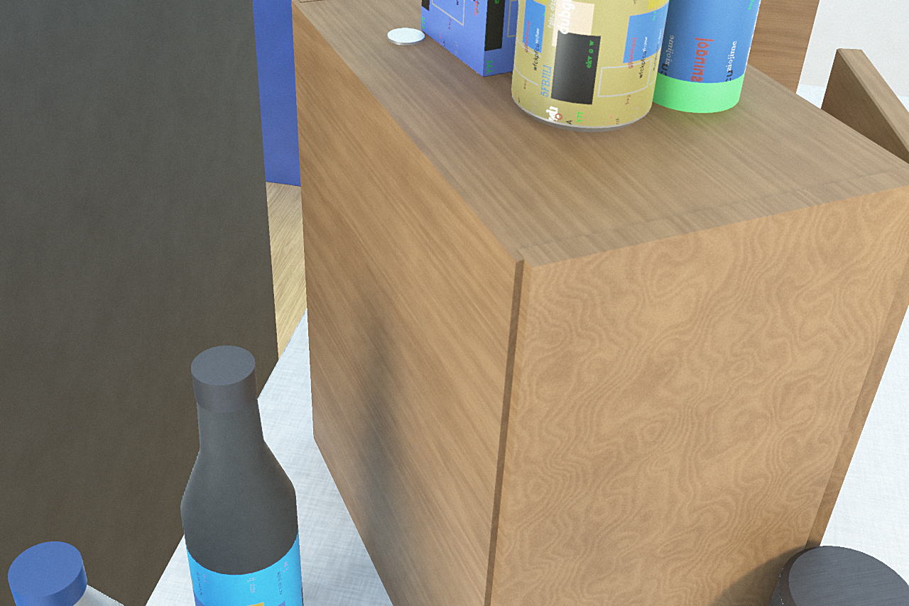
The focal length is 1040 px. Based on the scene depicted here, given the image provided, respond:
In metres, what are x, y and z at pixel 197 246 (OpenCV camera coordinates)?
(-0.346, -0.076, 1.402)

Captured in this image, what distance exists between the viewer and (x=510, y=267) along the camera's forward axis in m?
0.388

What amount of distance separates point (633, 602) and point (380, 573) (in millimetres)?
200

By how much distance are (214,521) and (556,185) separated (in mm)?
245

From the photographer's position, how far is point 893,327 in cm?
50.3

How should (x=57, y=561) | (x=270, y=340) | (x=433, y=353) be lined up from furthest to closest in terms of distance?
(x=270, y=340) → (x=433, y=353) → (x=57, y=561)

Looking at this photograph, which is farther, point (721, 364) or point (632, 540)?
point (632, 540)

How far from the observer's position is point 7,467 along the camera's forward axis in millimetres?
1014

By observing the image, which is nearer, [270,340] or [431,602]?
[431,602]

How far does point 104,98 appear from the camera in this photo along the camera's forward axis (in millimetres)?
1093

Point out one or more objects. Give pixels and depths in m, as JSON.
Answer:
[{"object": "coin", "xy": [405, 37], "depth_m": 0.547}]

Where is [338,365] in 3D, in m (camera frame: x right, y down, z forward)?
(-0.075, 0.040, 0.669)

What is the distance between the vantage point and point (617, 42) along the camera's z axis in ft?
1.452

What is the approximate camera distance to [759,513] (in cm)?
54.4

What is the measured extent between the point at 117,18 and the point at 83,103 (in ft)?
0.358

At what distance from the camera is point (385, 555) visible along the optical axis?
2.156ft

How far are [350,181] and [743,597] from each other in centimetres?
32.1

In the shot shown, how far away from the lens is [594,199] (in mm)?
422
